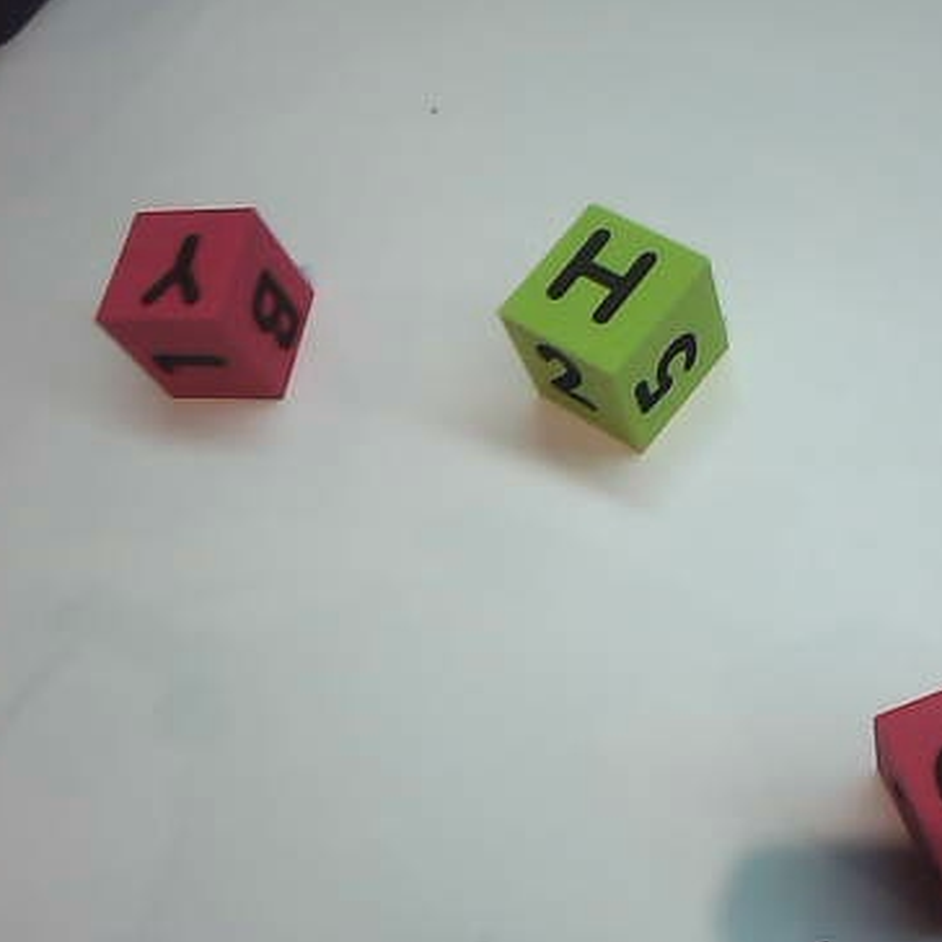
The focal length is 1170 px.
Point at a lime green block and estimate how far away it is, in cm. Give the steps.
Location: (614, 322)
Edges: (541, 261), (695, 384)
Apparent size = √((695 - 541)² + (384 - 261)²) = 197 px
Real size ≈ 6.6 cm
Depth = focal length · real size / apparent size = 1170 · 6.6 / 197 = 39.2 cm
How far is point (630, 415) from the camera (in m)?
0.386
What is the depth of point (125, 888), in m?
0.381
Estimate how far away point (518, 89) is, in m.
0.495
